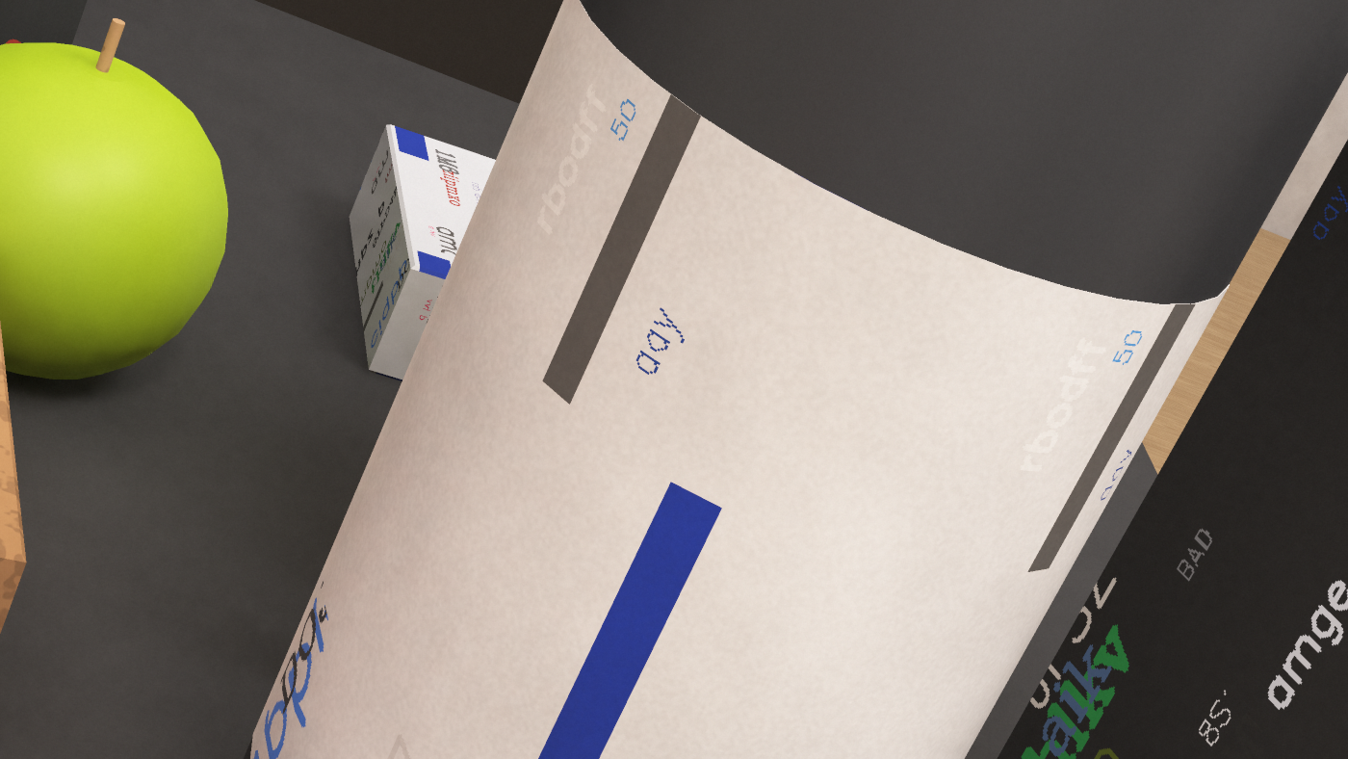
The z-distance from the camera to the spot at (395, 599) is 30.6 cm.
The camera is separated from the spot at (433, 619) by 30.1 cm.
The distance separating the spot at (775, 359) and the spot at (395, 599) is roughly 6.3 cm.
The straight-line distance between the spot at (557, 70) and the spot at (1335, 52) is 8.8 cm.
